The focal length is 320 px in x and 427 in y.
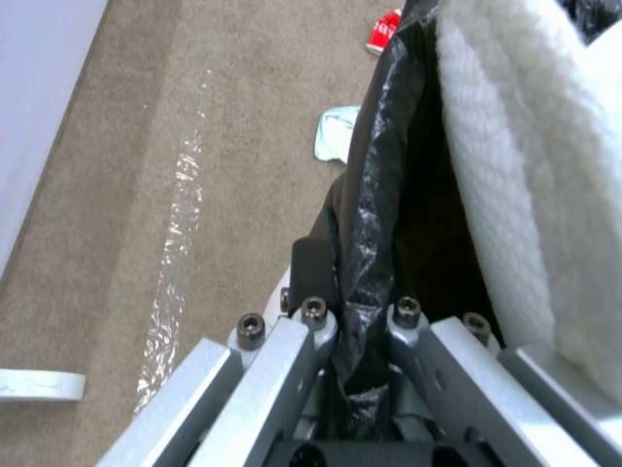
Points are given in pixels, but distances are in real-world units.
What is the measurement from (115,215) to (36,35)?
226mm

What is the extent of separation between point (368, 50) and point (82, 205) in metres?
0.64

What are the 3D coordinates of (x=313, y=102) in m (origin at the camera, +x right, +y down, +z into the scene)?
(0.008, -0.212, 0.681)

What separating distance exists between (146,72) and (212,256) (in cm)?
33.5

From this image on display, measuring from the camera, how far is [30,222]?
0.49 m

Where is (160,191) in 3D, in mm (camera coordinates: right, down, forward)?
(-261, -55, 550)

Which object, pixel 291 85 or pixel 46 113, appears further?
pixel 291 85

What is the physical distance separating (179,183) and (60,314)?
0.23 meters

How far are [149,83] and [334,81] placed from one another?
1.257 feet

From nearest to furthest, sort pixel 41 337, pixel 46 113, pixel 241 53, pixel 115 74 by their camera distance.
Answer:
pixel 41 337 < pixel 46 113 < pixel 115 74 < pixel 241 53

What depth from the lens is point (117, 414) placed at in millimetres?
427

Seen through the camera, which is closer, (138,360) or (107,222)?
(138,360)

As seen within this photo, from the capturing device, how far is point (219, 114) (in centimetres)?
62.9

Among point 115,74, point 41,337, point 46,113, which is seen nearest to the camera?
point 41,337

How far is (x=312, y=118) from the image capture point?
66.5 centimetres

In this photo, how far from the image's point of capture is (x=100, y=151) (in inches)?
21.91

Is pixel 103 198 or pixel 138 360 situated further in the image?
pixel 103 198

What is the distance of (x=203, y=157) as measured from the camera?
58.9cm

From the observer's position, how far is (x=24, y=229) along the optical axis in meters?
0.48

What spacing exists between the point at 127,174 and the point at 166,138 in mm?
84

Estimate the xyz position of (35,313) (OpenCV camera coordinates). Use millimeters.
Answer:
(-395, 86, 451)

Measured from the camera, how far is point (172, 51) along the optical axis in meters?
0.66

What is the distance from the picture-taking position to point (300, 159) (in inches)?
24.63
